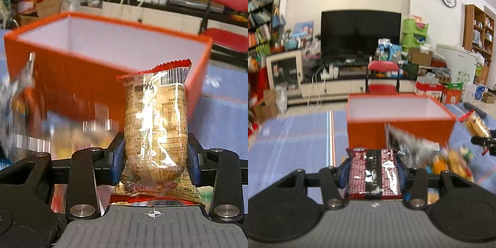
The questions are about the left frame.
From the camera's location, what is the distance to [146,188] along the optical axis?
4.93 inches

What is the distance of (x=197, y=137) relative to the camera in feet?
1.098

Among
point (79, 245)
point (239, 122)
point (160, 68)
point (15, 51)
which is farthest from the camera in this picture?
point (239, 122)

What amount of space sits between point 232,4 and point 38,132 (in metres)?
1.235

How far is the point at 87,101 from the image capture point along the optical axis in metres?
0.308

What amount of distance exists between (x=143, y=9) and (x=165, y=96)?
1.516 metres

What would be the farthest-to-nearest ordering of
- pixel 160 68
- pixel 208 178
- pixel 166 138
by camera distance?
1. pixel 160 68
2. pixel 166 138
3. pixel 208 178

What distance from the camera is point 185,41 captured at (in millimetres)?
383

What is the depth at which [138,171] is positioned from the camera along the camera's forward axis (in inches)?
4.85

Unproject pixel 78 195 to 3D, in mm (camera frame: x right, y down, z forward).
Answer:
(-14, 22, 71)

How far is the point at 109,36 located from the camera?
0.431 m

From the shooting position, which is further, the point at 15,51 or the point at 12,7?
the point at 12,7

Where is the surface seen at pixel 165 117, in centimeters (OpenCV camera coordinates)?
(2.2, -0.3, 13.2)

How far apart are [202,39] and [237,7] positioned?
0.971 m

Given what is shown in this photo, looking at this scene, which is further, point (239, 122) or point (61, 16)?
point (61, 16)

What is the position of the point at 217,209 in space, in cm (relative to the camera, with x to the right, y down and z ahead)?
(2.5, 2.5, 6.2)

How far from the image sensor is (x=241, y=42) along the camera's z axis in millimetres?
1059

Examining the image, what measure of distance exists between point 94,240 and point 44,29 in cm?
42.9

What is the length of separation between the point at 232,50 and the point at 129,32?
78.4cm

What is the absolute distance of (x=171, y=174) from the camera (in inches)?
4.72

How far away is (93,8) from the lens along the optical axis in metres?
1.714

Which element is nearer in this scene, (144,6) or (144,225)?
(144,225)

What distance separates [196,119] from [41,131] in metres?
0.229
